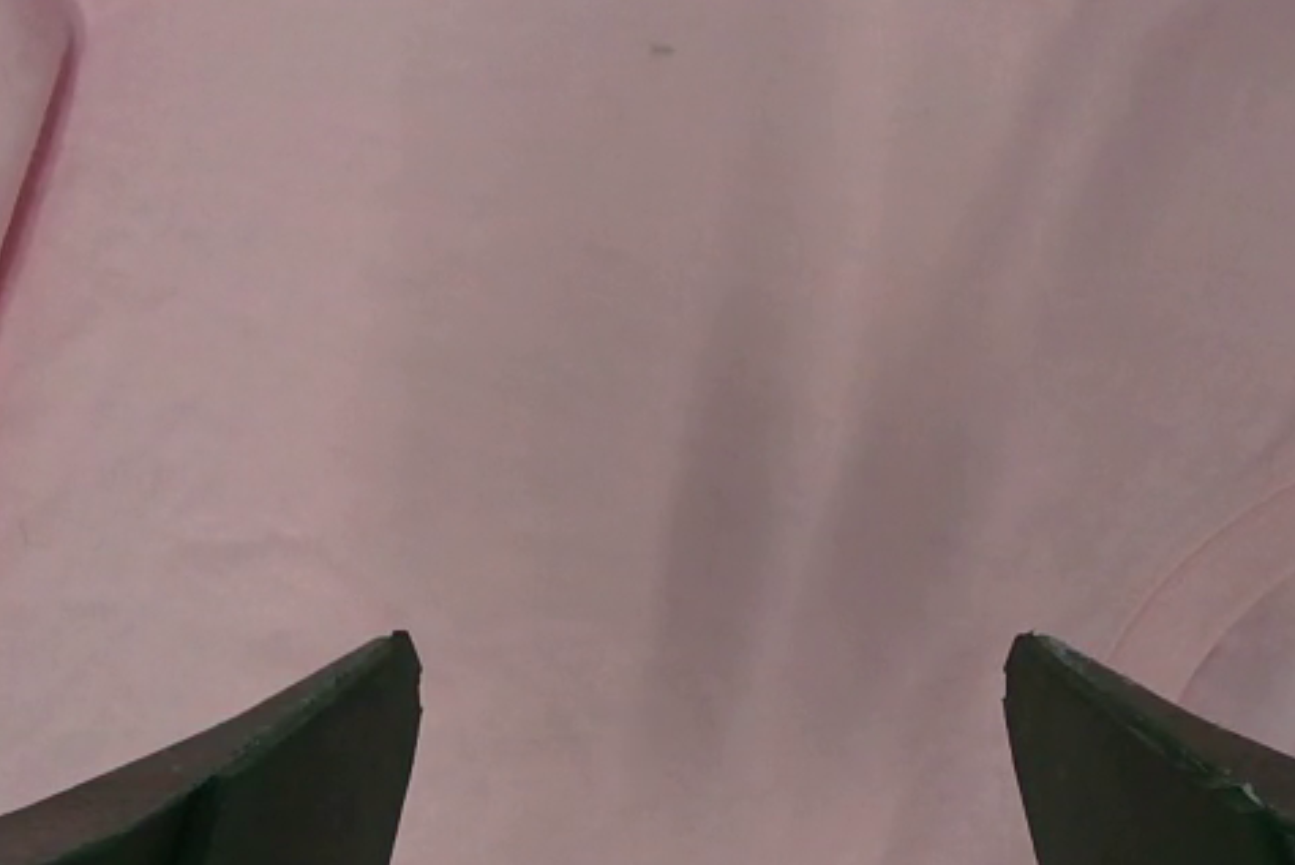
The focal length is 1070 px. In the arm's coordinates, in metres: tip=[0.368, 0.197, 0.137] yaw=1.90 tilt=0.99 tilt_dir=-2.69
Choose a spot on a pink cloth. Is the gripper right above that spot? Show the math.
Pink cloth: pixel (715, 301)
Where the gripper would land: (807, 647)
Offset right in the picture ≈ -0.022 m
Offset up in the picture ≈ 0.087 m
Picture right, in the arm's axes = (cos(yaw), sin(yaw)) = (cos(1.90), sin(1.90)) = (-0.323, 0.946)
Picture up, in the arm's axes = (-sin(yaw), cos(yaw)) = (-0.946, -0.323)
Move = offset right * picture right + offset up * picture up = -0.022 * (-0.323, 0.946) + 0.087 * (-0.946, -0.323) = (-0.075, -0.049) m
Goal = tip + move = (0.368, 0.197) + (-0.075, -0.049) = (0.293, 0.148) m
Distance to move = sqrt((-0.075)^2 + (-0.049)^2) = 0.090 m
Lined up (within 0.02 m)? 0.090 >= 0.02, so no
